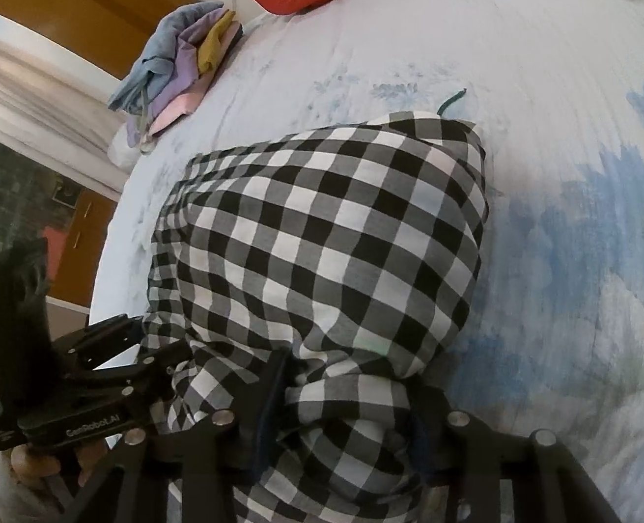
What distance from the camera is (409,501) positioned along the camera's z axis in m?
0.079

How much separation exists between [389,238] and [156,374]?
135 millimetres

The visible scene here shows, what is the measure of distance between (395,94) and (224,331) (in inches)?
6.89

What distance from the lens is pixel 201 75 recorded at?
1.298 ft

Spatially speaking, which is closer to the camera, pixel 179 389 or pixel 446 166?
pixel 446 166

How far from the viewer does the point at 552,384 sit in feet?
0.264

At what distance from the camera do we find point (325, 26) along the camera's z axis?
0.918ft

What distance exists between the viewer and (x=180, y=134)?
41.7 cm

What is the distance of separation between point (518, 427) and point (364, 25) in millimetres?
338

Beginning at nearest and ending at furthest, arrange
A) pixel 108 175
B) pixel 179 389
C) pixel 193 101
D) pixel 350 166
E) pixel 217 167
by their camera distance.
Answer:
pixel 350 166 < pixel 179 389 < pixel 217 167 < pixel 193 101 < pixel 108 175

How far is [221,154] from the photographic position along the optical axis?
159 millimetres

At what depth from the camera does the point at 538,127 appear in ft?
0.367

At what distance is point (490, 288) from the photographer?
0.356 feet

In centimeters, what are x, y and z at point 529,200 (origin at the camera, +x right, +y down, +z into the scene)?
(9.0, -2.9, 10.8)

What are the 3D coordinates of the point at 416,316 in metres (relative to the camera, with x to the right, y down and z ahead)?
(0.030, 0.017, 0.091)

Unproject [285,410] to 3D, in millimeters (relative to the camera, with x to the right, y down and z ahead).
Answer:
(-12, 48, 89)

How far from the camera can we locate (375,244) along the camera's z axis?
9.4cm

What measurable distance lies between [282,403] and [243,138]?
249 mm

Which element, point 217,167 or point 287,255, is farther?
point 217,167

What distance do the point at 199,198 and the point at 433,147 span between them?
10.8cm

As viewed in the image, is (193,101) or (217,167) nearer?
(217,167)

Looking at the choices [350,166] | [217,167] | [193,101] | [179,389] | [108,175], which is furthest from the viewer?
[108,175]

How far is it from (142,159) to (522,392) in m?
0.705
